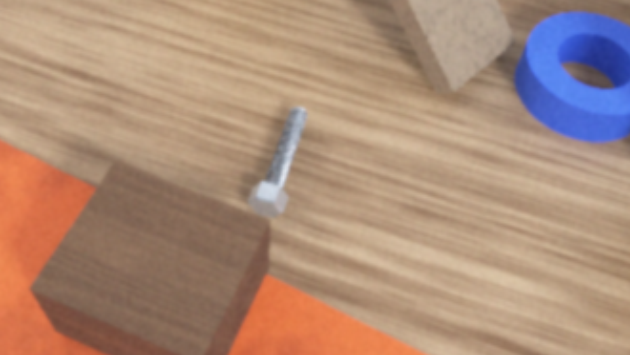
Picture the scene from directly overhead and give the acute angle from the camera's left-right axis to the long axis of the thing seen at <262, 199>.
Approx. 75 deg.
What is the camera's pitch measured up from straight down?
Approx. 33 deg.
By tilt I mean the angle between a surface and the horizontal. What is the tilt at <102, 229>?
Approx. 0 deg.
